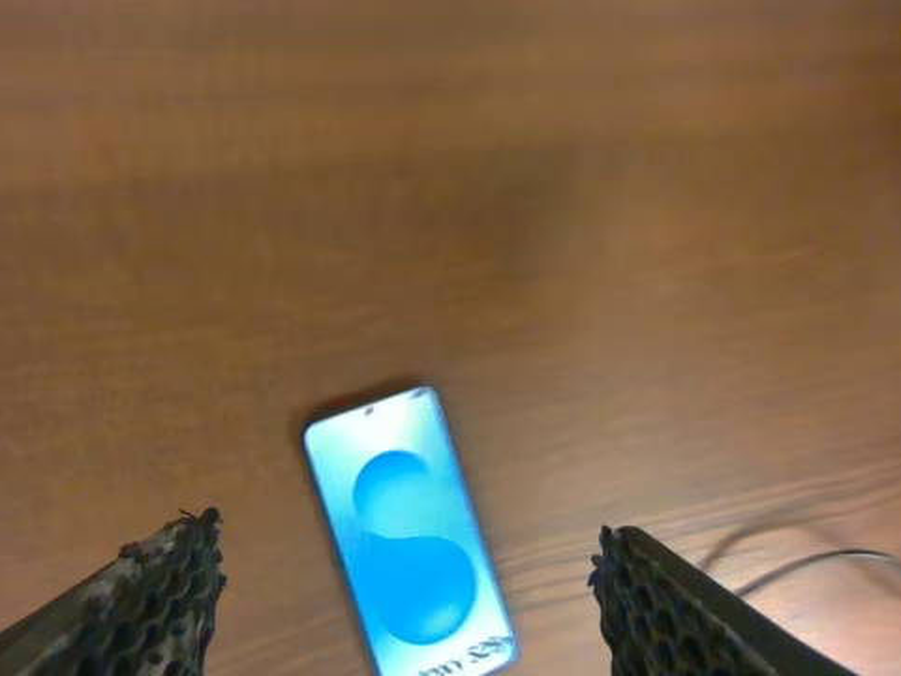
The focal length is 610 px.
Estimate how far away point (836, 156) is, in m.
0.436
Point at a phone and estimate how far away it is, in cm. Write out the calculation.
Pixel: (378, 447)
Edge pixels: (344, 565), (476, 522)
Size in pixels = sqrt((476 - 344)**2 + (565 - 522)**2) = 139 px
Actual size ~ 7.3 cm
Distance from the camera = focal length * actual size / size in pixels = 610 * 7.3 / 139 = 32.0 cm
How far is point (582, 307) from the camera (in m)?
0.369
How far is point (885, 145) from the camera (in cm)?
45.1
